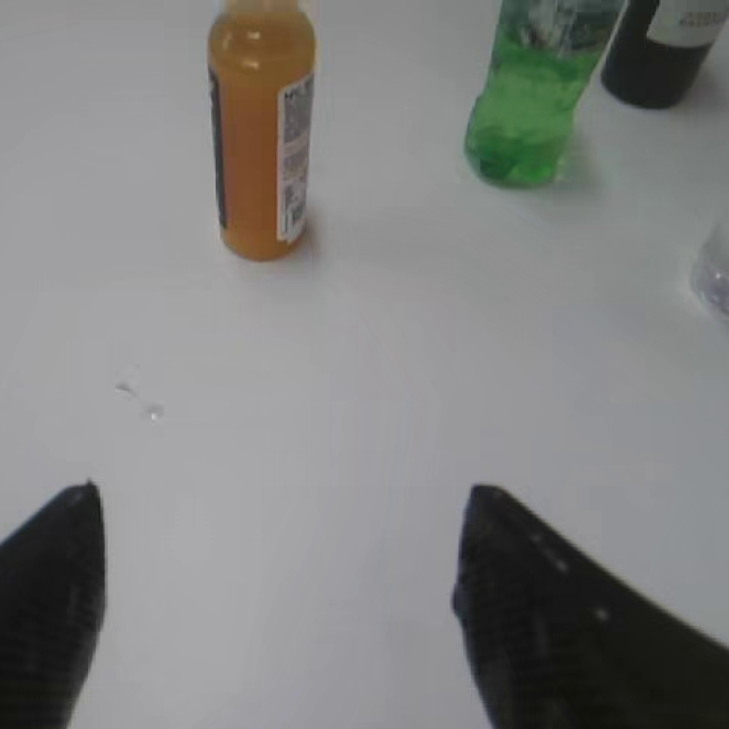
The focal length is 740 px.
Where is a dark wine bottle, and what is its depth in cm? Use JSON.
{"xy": [664, 38], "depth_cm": 48.3}
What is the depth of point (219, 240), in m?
0.46
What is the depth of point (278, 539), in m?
0.35
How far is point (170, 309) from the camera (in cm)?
42.6
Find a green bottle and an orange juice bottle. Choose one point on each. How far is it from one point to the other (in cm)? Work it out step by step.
Green bottle: pixel (550, 41), depth ≈ 40.7 cm
Orange juice bottle: pixel (263, 38), depth ≈ 33.1 cm
Gap across the image ≈ 15.7 cm
Depth gap = 40.7 - 33.1 = 7.6 cm
Distance = √(gap across the image² + depth gap²) = √(15.7² + 7.6²) = 17.4 cm
